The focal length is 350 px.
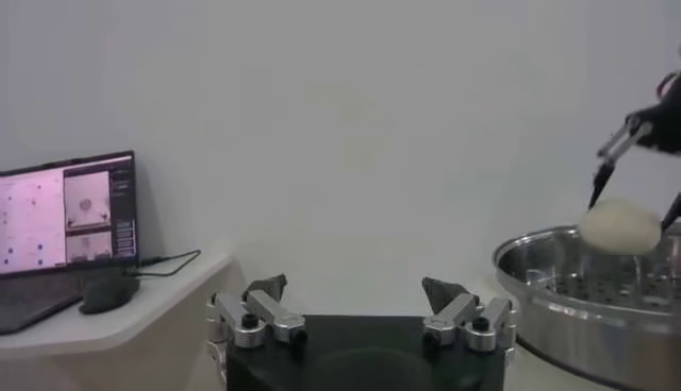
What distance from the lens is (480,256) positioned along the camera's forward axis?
70.1cm

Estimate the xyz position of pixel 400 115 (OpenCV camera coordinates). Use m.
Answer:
(0.115, -0.161, 0.690)

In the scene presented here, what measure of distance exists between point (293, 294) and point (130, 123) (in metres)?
0.514

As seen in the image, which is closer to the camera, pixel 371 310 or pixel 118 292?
pixel 118 292

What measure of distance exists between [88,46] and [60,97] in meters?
0.132

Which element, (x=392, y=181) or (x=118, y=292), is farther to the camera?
(x=392, y=181)

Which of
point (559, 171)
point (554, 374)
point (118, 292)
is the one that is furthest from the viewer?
point (559, 171)

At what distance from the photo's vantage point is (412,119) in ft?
2.259

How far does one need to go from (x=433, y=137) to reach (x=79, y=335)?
0.641m

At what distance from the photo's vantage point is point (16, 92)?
0.778 meters

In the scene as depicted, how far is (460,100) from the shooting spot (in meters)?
0.674

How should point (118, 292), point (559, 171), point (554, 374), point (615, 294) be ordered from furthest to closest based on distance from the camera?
point (559, 171), point (118, 292), point (615, 294), point (554, 374)

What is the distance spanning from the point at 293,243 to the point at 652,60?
2.468 ft

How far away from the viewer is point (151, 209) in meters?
0.774

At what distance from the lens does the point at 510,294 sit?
15.44 inches

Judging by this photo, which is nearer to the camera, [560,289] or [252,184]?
[560,289]

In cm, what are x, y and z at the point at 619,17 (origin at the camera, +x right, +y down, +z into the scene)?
(49.7, -32.1, 62.1)

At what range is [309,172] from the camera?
0.724 meters

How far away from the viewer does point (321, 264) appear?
740mm

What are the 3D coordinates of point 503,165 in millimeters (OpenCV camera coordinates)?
(314, -62, 677)

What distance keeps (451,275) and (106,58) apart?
0.862 meters

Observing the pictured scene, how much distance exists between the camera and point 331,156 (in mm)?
715

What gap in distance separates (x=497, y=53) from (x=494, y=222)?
0.323m
